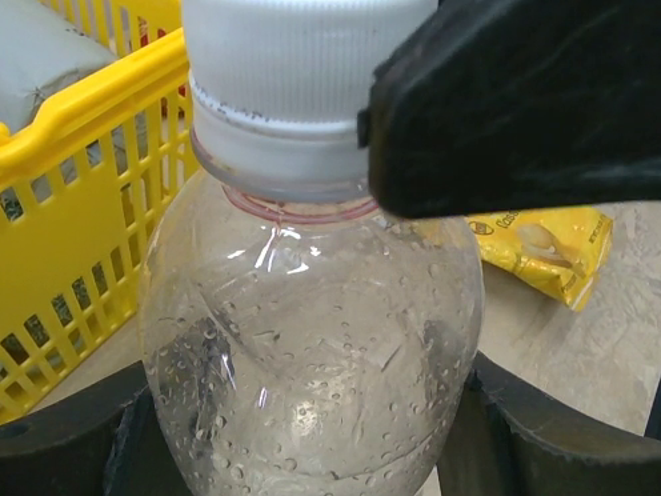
<question>Looking at this photo, what's the depth of the point at column 407, row 284?
Options: 26.7 cm | 14.3 cm | 7.7 cm</question>
<answer>7.7 cm</answer>
<question>i need the depth for the point at column 431, row 308
Options: 8.0 cm | 14.7 cm</question>
<answer>8.0 cm</answer>
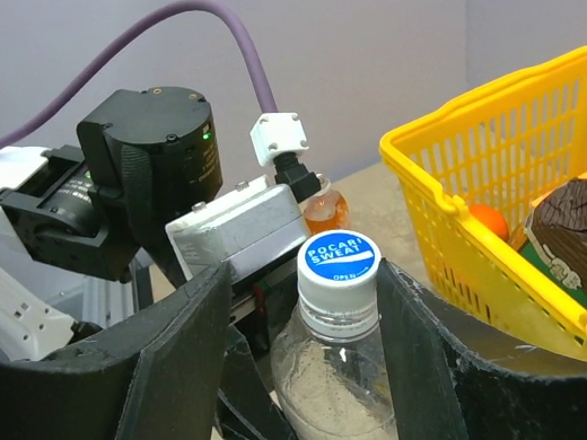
<question>Looking at this photo, what's the depth of the point at column 58, row 133?
Options: 153.2 cm | 45.1 cm | 67.8 cm | 101.9 cm</question>
<answer>67.8 cm</answer>
<question>i need the depth for the point at column 401, row 229
Options: 71.9 cm | 34.1 cm</question>
<answer>71.9 cm</answer>
